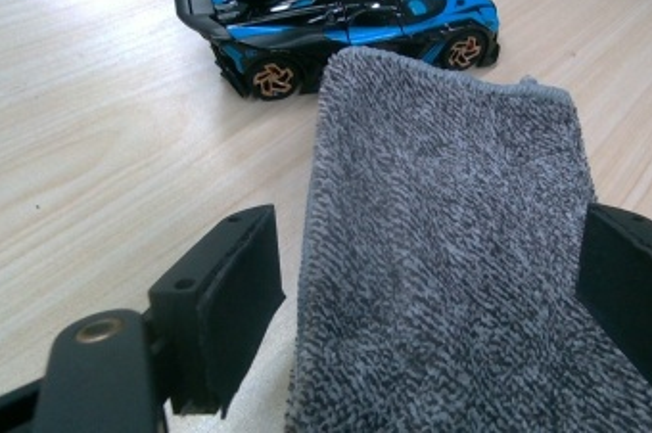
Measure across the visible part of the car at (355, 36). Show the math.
True size ~ 13.2 cm
Opposite edges: (202, 36), (497, 36)
Apparent size = 497 - 202 = 295 px
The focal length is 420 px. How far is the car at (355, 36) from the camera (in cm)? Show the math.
Depth = focal length * true size / apparent size = 420 * 13.2 / 295 = 18.8 cm
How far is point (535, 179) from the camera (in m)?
0.146
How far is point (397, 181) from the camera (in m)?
0.136
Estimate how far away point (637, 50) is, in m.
0.236
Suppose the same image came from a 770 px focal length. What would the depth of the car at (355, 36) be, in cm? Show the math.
Depth = focal length * true size / apparent size = 770 * 13.2 / 295 = 34.5 cm
